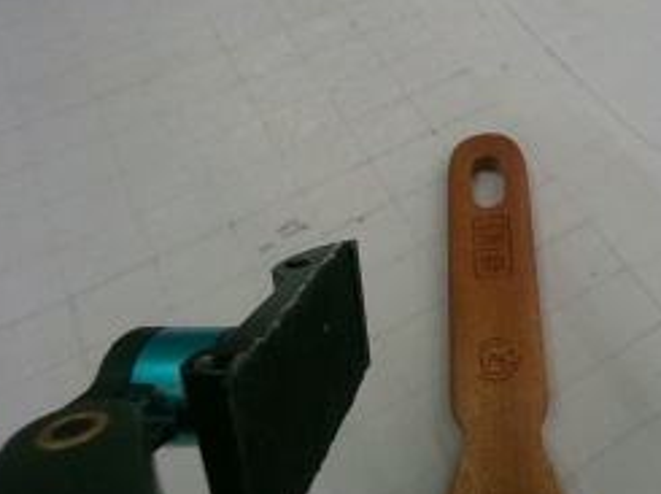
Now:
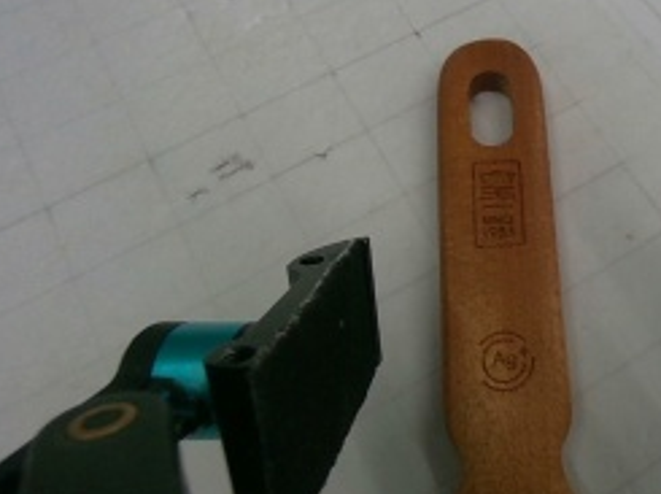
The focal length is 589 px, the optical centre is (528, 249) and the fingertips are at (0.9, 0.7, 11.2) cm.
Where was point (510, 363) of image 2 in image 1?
[501, 360]
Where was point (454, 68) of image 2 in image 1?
[460, 154]
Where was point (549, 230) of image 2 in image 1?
[531, 267]
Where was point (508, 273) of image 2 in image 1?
[499, 296]
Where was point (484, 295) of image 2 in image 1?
[481, 312]
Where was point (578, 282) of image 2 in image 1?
[554, 307]
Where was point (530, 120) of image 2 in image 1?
[517, 188]
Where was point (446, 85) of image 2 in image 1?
[454, 165]
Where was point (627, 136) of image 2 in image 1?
[592, 201]
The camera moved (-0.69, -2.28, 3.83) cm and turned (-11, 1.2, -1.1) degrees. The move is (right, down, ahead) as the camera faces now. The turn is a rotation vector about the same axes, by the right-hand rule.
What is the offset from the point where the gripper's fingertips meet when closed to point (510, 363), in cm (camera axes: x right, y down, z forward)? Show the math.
Match in image 1: (501, 360)
Lens distortion: small
Corrected for the turn = (501, 360) rotated by (11, -1.2, 1.1) degrees = (488, 245)
Parallax in y = 245 − 363 = -118 px
Pixels from centre = 245 − 249 = -4 px
Depth = (focal length × move down − pixels from centre × move ahead) / parallax = (589 × (-2.28) − (-4) × 3.83) / (-118) = (-1342.92 − (-15.32)) / (-118) = -1327.6 / (-118) = 11.3 cm
Right of the camera = (x − centre x) × depth / focal length = (510 − 528) × 11.3 / 589 = -0.3 cm
Down from the camera = (y − centre y) × depth / focal length = (363 − 249) × 11.3 / 589 = 2.2 cm
From the fingertips = (right, down, depth) − fingertips = (-0.3, 2.2, 11.3) − (0.9, 0.7, 11.2) = (-1.2, 1.5, 0.1) cm
Is that point where the fingertips would close? maybe
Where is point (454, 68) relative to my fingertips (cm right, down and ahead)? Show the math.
Match in image 1: (460, 154)
Lens distortion: small
Corrected for the turn = (460, 154) rotated by (11, -1.2, 1.1) degrees = (447, 31)
Parallax in y = 31 − 68 = -37 px
Pixels from centre = 31 − 249 = -218 px
Depth = (focal length × move down − pixels from centre × move ahead) / parallax = (589 × (-2.28) − (-218) × 3.83) / (-37) = (-1342.92 − (-834.94)) / (-37) = -507.98 / (-37) = 13.7 cm
Right of the camera = (x − centre x) × depth / focal length = (454 − 528) × 13.7 / 589 = -1.7 cm
Down from the camera = (y − centre y) × depth / focal length = (68 − 249) × 13.7 / 589 = -4.2 cm
From the fingertips = (right, down, depth) − fingertips = (-1.7, -4.2, 13.7) − (0.9, 0.7, 11.2) = (-2.6, -4.9, 2.5) cm
Is that point where the fingertips would close? no
